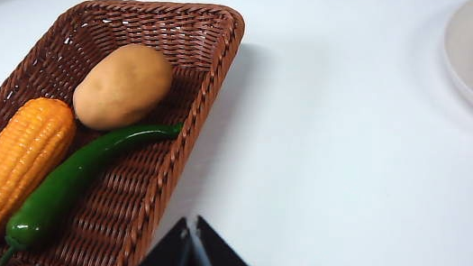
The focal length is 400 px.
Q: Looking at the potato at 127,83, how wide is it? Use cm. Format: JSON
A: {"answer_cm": 5.7}
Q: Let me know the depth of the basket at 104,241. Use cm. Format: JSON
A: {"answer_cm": 30.5}
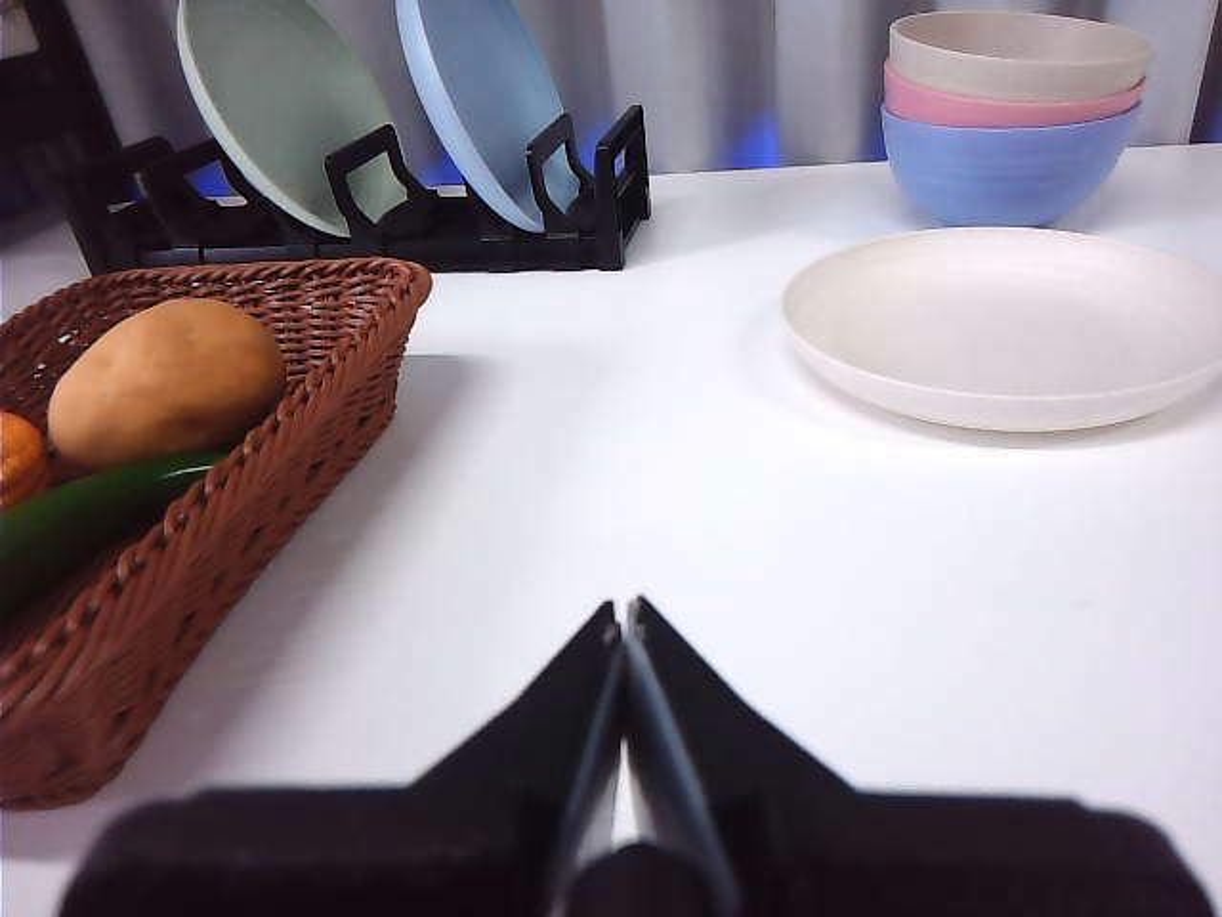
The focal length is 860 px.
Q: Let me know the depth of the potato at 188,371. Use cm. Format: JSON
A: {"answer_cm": 33.7}
